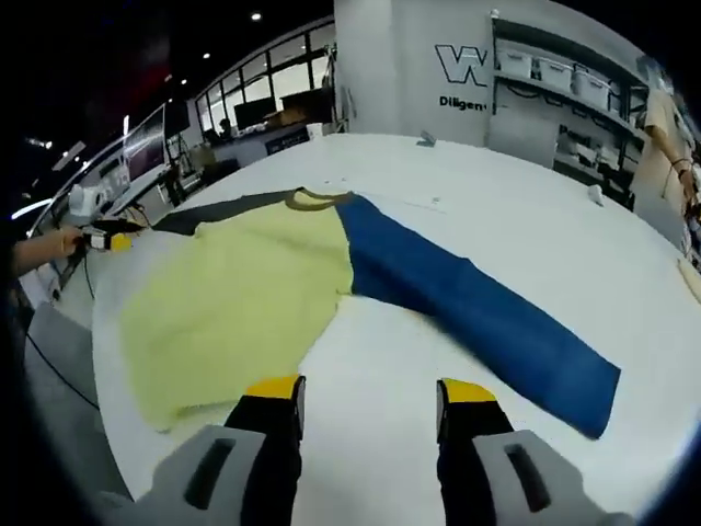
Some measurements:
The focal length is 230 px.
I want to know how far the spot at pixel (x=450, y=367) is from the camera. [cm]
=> 19.7
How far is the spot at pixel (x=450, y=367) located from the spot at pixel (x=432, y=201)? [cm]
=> 35.4
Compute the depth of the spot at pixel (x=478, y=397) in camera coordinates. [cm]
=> 7.8
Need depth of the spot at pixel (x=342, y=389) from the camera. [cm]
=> 19.7
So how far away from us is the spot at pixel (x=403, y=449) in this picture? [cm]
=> 14.7
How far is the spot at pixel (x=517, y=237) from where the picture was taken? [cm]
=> 32.7
